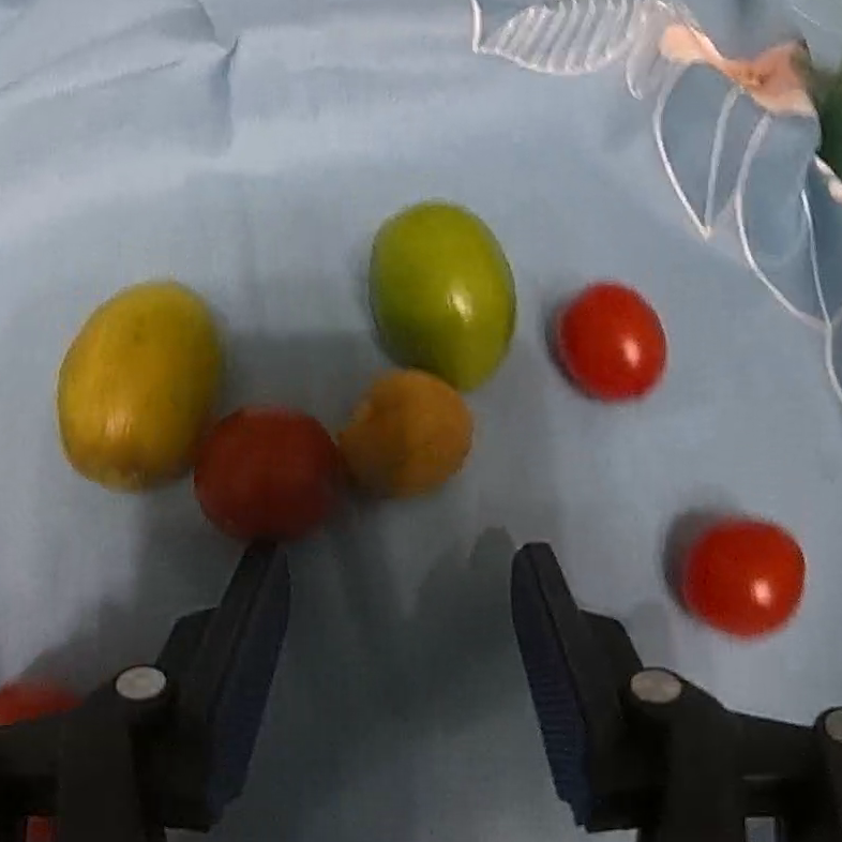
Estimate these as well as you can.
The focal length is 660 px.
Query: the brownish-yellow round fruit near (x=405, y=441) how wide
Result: around 0.024m
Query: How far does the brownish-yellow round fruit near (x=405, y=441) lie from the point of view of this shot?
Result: around 0.126m
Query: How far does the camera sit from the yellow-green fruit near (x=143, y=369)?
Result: around 0.117m
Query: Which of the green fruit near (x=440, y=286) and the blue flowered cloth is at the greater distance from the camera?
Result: the blue flowered cloth
